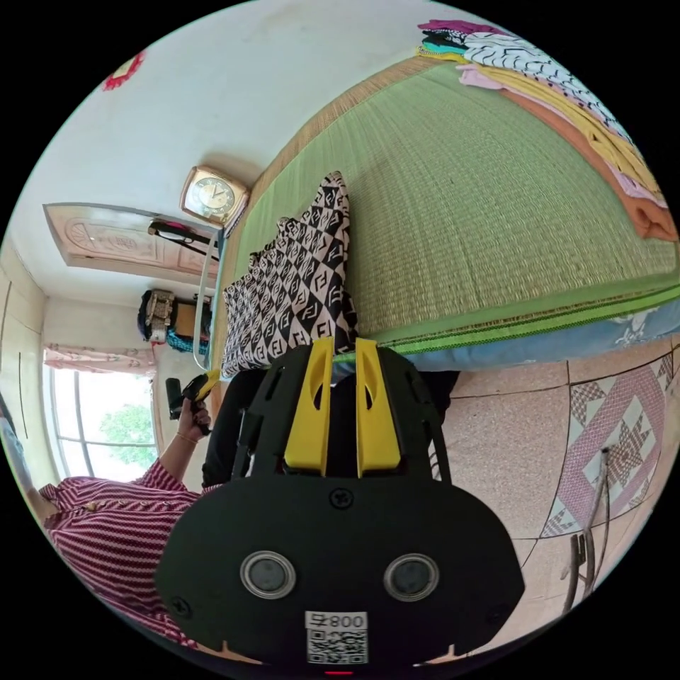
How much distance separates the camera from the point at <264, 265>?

0.525 m

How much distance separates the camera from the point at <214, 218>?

1.000 m

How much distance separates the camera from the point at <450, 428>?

0.662 m

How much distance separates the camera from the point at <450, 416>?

0.665 m

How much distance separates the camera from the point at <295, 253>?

0.403 m

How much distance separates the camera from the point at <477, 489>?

0.552 m

